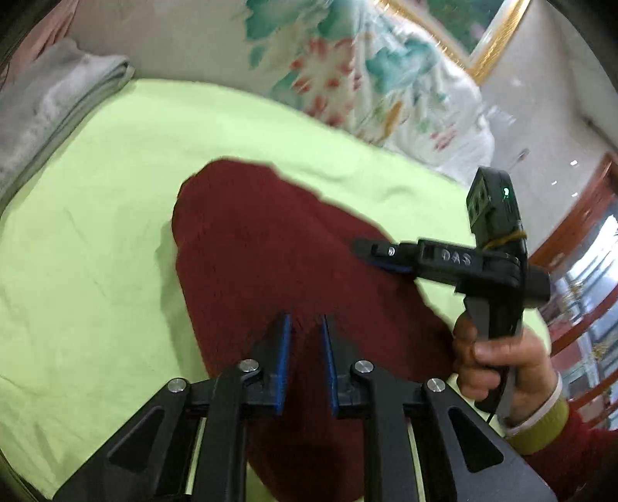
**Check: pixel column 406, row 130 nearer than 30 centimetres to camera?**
No.

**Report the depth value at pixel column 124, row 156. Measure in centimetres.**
Approx. 21.0 centimetres.

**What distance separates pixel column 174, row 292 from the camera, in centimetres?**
Approx. 16.9 centimetres.

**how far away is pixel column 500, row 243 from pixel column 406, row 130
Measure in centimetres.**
Approx. 58.8 centimetres.

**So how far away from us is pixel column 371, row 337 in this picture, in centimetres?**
Approx. 14.2 centimetres.

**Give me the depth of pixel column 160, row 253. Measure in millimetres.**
Approx. 181 millimetres.

